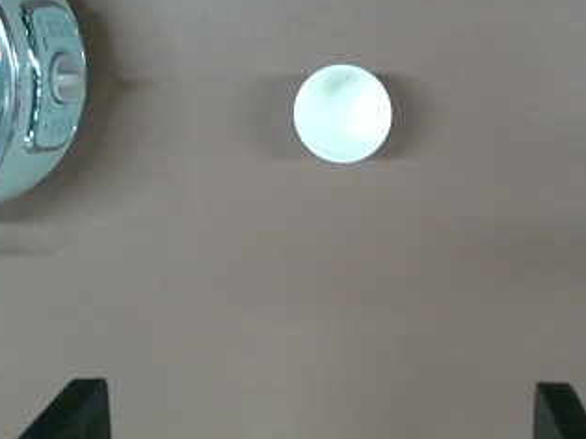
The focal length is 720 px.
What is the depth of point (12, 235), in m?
0.682
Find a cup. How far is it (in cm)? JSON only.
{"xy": [343, 103], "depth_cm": 56.8}
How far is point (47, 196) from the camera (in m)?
0.675
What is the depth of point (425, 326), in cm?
67.8
